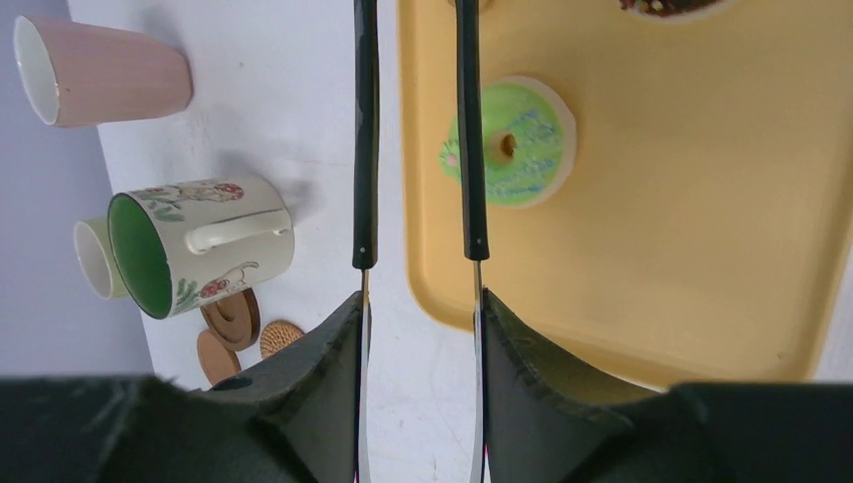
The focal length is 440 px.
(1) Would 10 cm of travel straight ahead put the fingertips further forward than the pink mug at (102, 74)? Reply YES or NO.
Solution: NO.
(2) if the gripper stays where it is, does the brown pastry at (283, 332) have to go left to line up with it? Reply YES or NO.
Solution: NO.
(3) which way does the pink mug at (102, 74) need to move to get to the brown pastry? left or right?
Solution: Right.
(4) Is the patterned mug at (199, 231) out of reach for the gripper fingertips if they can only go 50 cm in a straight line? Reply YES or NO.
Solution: NO.
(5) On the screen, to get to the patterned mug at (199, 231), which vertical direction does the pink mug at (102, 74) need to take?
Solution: Down.
